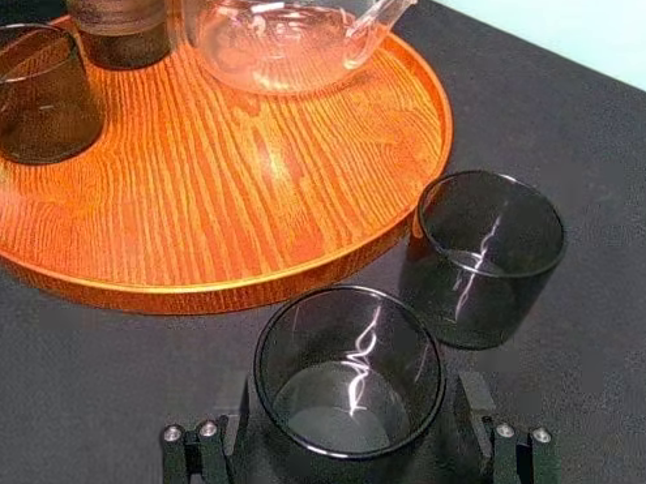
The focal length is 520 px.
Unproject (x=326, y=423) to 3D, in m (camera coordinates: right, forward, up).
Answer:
(0.002, 0.213, -0.075)

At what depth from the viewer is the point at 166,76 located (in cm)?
38.8

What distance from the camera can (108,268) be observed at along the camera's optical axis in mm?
265

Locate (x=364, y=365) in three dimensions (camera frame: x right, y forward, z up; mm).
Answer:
(17, 215, -52)

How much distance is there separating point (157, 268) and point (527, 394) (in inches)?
7.45

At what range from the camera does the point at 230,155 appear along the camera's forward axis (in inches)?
12.93

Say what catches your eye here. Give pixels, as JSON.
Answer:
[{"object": "dark glass", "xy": [351, 373]}]

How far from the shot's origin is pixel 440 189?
0.794 ft

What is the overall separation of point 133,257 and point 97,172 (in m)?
0.077

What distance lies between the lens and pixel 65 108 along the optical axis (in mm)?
302

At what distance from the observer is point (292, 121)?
0.354 meters

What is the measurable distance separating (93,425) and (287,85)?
0.243 m

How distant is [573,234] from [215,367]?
0.213 m

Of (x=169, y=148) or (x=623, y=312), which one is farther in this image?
(x=169, y=148)

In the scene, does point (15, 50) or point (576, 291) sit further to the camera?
point (15, 50)

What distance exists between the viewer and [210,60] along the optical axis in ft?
1.181

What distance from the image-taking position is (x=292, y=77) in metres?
0.352

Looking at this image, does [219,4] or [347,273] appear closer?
[347,273]
